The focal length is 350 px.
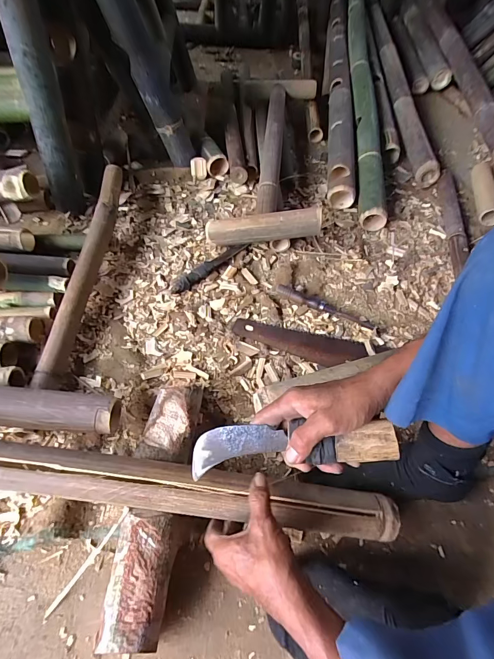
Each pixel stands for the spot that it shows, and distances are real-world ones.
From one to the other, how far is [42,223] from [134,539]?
77.1cm

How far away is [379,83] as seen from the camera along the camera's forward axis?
4.022 ft

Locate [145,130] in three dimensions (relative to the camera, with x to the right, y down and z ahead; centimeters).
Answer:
(-33.9, -66.4, 114.6)

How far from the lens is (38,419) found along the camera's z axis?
490 millimetres

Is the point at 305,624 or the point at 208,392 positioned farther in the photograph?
the point at 208,392

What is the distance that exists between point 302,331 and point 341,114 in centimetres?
75.8

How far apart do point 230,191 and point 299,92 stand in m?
0.560

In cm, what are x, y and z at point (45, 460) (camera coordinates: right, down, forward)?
(-24.9, 16.1, 42.9)

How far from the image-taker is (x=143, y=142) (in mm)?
1129

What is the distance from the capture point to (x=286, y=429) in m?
0.409

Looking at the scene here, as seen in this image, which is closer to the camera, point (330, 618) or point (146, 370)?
point (330, 618)

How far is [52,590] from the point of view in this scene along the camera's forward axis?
452 mm

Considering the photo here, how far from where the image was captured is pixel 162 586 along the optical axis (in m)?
0.411

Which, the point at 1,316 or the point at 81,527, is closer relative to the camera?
the point at 81,527

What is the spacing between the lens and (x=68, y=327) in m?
0.635

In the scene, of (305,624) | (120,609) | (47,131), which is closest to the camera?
(305,624)

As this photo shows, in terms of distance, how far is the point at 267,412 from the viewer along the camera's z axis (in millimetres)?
402

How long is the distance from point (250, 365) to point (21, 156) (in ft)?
3.243

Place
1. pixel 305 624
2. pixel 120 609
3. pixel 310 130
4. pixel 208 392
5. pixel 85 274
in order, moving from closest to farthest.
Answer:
pixel 305 624 → pixel 120 609 → pixel 208 392 → pixel 85 274 → pixel 310 130

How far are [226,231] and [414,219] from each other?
0.528 metres

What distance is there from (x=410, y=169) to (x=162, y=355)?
93.4 centimetres

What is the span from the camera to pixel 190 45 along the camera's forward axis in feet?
5.613

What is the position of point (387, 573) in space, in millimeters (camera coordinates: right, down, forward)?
(193, 334, 475)
